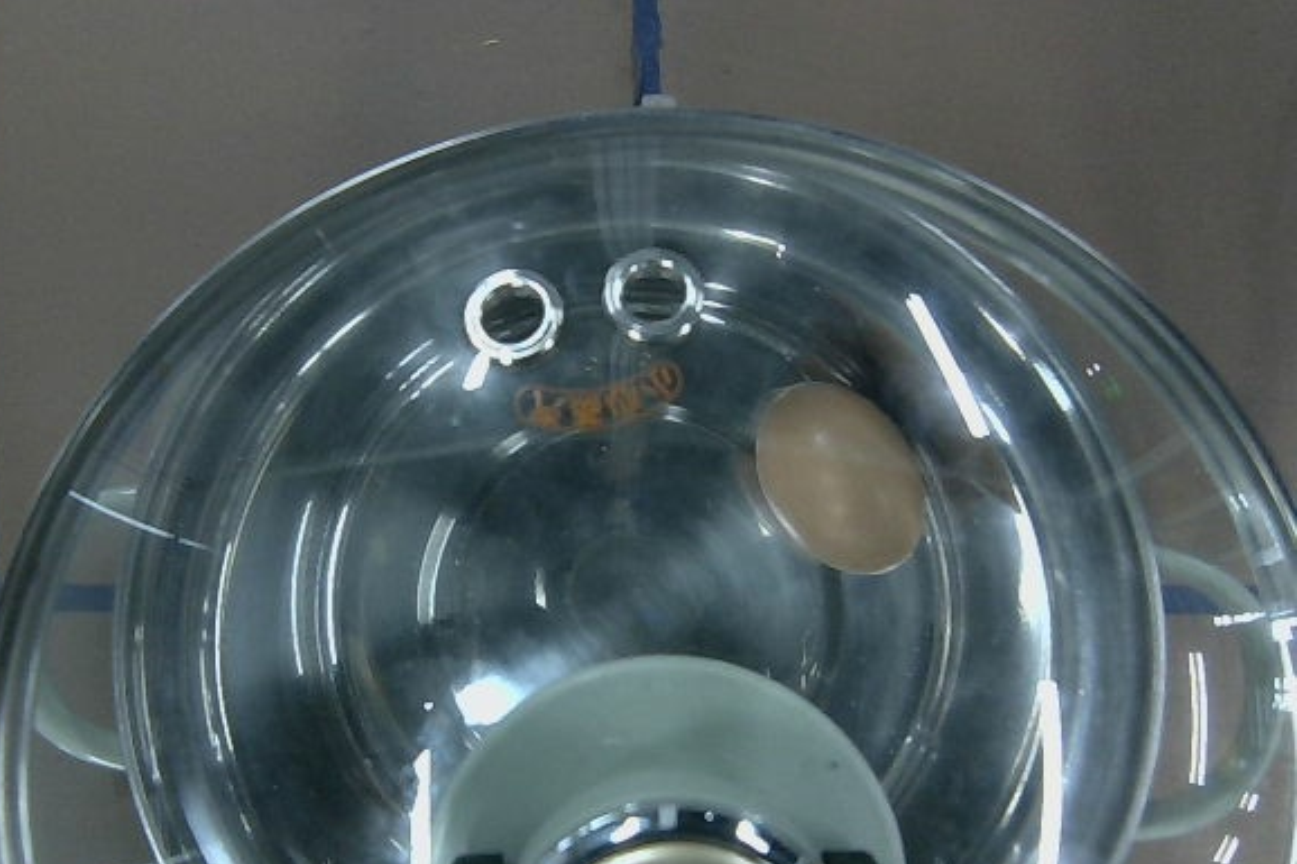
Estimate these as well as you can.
Operator: Which direction, right or left, must x grow across the image so that the lid gets a larger x than the tan egg at (840, 479)?
Robot: Left
Operator: If the wrist camera were rolled a full turn about its viewing axis before the shot, which side of the tan egg at (840, 479) would the lid appear on, right or left?
Robot: Left
